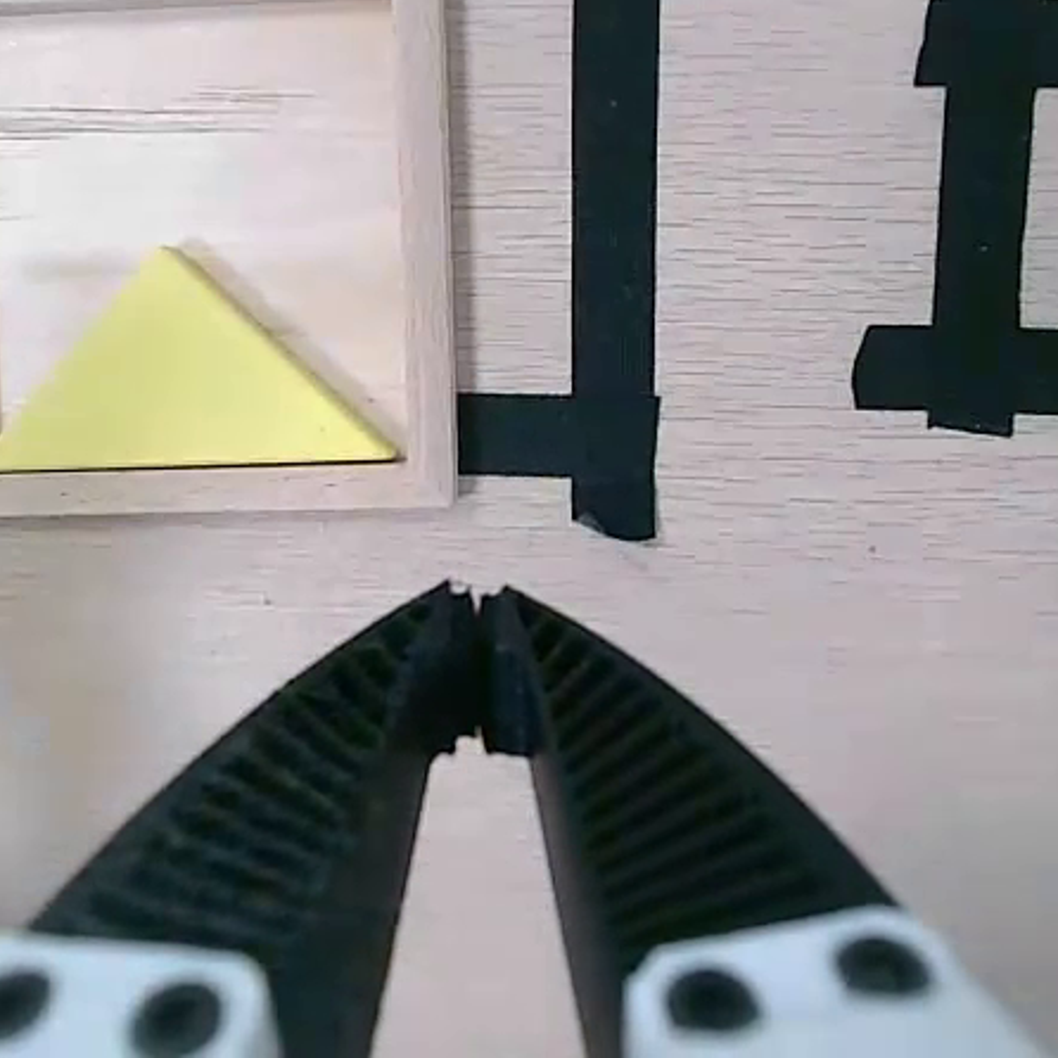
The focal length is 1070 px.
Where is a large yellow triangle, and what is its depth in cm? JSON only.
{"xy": [179, 385], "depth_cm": 23.9}
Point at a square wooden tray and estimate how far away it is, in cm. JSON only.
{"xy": [421, 205], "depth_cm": 23.5}
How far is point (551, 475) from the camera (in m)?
0.25
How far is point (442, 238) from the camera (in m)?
0.23
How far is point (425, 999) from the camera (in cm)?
26.4
